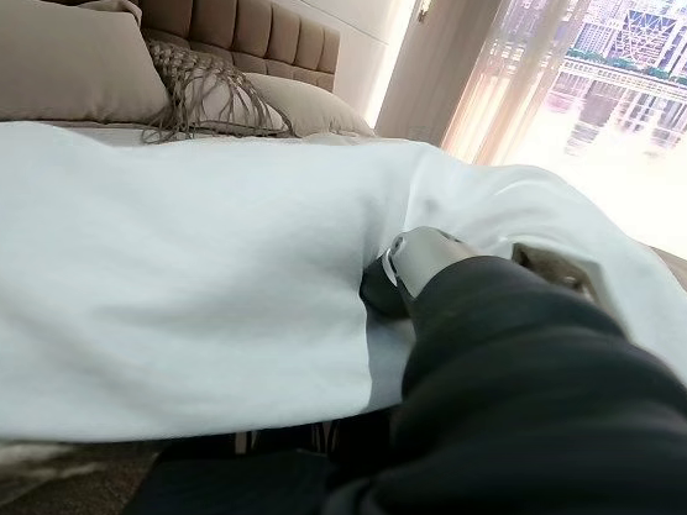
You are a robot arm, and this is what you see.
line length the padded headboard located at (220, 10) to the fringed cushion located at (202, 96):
0.52 m.
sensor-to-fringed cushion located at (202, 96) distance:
0.92 m.
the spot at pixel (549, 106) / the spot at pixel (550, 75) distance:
0.16 m.
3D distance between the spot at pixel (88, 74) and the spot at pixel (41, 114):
0.14 m.
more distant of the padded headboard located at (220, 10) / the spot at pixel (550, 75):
The spot at pixel (550, 75).
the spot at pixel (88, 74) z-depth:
0.74 m.
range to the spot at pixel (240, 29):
1.30 m.
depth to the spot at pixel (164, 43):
1.02 m.
